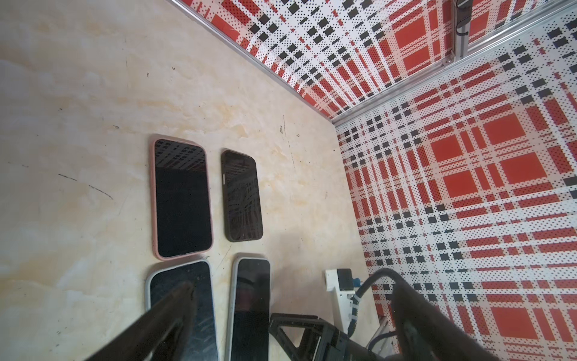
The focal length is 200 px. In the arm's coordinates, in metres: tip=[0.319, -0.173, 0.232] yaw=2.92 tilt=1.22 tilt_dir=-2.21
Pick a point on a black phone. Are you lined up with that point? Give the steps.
Black phone: pixel (249, 311)
Spot straight below the gripper: (138, 309)
Gap right in the picture ≈ 0.149 m
Gap up in the picture ≈ -0.001 m
Picture right, in the arm's axes = (cos(yaw), sin(yaw)) = (cos(2.92), sin(2.92)) = (-0.976, 0.220)
Picture up, in the arm's axes = (-sin(yaw), cos(yaw)) = (-0.220, -0.976)
Move = gap right × picture right + gap up × picture up = 0.149 × (-0.976, 0.220) + (-0.001) × (-0.220, -0.976) = (-0.145, 0.034) m
Target = tip + move = (0.319, -0.173) + (-0.145, 0.034) = (0.174, -0.139) m
Length of the move = √((-0.145)² + 0.034²) = 0.149 m
Lined up (within 0.02 m)? 0.149 ≥ 0.02, so no
